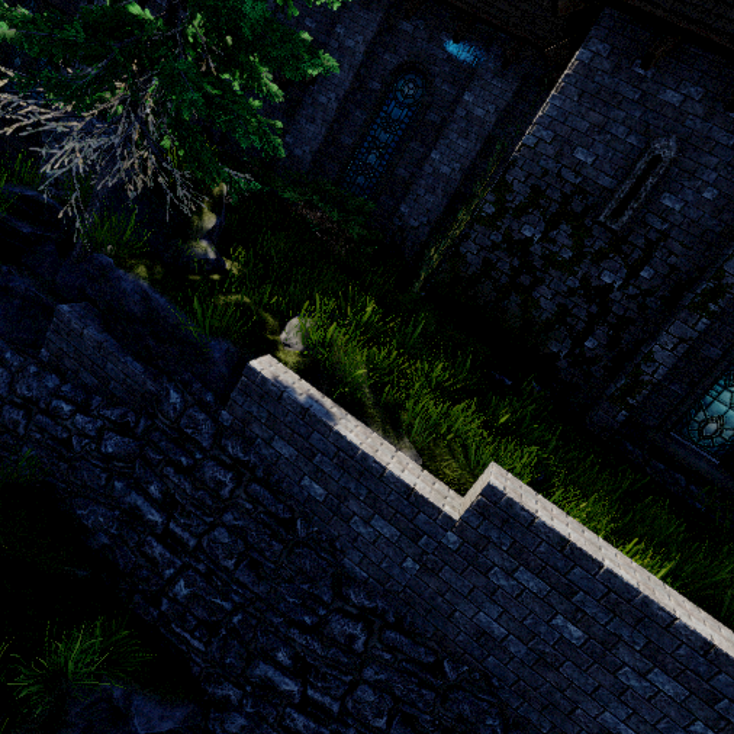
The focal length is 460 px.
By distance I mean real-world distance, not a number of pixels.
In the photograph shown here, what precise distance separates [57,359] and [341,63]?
9.92m

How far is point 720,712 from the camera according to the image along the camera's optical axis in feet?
15.7

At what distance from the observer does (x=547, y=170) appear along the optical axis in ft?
26.7

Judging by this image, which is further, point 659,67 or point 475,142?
point 475,142

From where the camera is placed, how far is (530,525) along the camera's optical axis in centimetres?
496

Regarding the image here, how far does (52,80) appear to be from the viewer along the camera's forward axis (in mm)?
4901

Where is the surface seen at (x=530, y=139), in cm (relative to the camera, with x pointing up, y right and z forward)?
(408, 291, 810)

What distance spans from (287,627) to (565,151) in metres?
8.55

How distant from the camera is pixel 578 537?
16.4 feet

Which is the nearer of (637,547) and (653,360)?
(637,547)

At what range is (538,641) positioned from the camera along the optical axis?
5225 mm

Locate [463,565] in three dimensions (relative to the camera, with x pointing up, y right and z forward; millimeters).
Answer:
(-2143, 1045, 5306)

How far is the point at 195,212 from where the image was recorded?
7898mm

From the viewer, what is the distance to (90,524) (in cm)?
639

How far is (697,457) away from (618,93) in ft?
20.7

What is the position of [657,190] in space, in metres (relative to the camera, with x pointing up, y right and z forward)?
(2.97, 4.86, 7.70)

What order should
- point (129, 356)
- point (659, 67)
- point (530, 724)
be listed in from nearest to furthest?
point (530, 724)
point (129, 356)
point (659, 67)

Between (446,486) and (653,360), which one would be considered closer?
(446,486)

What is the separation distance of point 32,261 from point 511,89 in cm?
1058

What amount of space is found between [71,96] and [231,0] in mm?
2095

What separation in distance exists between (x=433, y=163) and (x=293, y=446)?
341 inches

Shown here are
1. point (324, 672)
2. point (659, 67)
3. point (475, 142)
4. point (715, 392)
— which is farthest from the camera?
point (475, 142)

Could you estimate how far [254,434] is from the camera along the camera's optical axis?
5.83 m
